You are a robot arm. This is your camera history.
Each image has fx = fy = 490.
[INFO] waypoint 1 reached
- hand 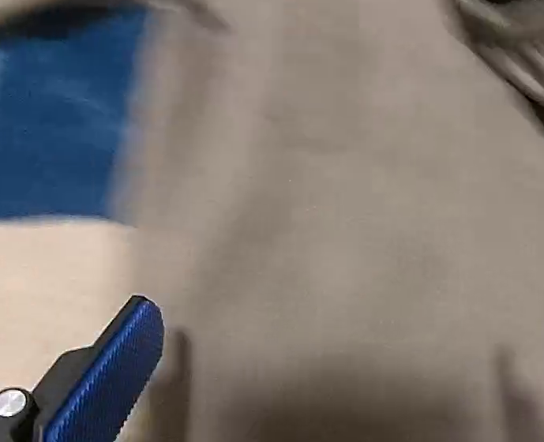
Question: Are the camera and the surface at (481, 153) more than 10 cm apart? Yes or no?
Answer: Yes.

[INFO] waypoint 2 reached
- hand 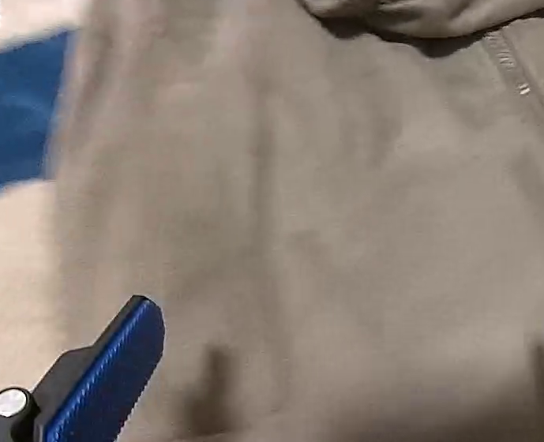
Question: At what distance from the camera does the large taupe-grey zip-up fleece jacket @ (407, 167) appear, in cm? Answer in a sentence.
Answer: As far as I can tell, the large taupe-grey zip-up fleece jacket @ (407, 167) is 18.2 cm from the camera.

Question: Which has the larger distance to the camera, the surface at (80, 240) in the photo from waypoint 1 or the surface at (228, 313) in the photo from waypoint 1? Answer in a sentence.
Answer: Looking at the surface at (80, 240) in the photo from waypoint 1 and the surface at (228, 313) in the photo from waypoint 1, the one further back is the surface at (80, 240) in the photo from waypoint 1.

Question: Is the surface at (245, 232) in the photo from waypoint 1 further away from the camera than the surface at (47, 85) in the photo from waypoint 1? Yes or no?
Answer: No.

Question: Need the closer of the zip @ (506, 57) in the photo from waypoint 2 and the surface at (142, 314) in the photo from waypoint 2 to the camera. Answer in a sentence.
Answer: Of the zip @ (506, 57) in the photo from waypoint 2 and the surface at (142, 314) in the photo from waypoint 2, the lower depth value goes to the surface at (142, 314) in the photo from waypoint 2.

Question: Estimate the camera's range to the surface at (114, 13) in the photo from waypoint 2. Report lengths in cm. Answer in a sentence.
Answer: The distance between the lens and the surface at (114, 13) in the photo from waypoint 2 is 26.9 cm.

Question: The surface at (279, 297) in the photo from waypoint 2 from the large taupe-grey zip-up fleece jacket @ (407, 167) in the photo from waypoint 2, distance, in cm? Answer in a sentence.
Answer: From the surface at (279, 297) in the photo from waypoint 2 to the large taupe-grey zip-up fleece jacket @ (407, 167) in the photo from waypoint 2 it is 7.2 cm.

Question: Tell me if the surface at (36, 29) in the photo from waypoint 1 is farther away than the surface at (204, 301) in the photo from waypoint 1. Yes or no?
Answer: Yes.

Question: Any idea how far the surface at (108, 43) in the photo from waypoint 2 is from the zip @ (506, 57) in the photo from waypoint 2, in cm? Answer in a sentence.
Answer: The zip @ (506, 57) in the photo from waypoint 2 lies at a distance from the surface at (108, 43) in the photo from waypoint 2 of about 23.3 cm.

